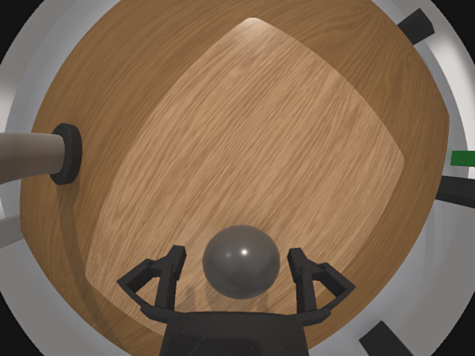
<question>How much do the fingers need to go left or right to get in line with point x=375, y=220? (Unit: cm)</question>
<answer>Something like 19.1 cm to the right.</answer>
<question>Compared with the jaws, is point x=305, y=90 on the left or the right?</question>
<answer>For point x=305, y=90, it's right.</answer>
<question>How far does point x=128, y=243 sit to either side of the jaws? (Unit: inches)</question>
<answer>Approximately 5.3 in to the left.</answer>
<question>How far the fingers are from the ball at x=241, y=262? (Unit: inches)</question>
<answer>Around 0.6 in to the ball at x=241, y=262.</answer>
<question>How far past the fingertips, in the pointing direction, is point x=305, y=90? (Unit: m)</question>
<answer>Point x=305, y=90: 0.091 m.</answer>
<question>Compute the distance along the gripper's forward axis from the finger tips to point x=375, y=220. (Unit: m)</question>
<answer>Something like 0.049 m.</answer>
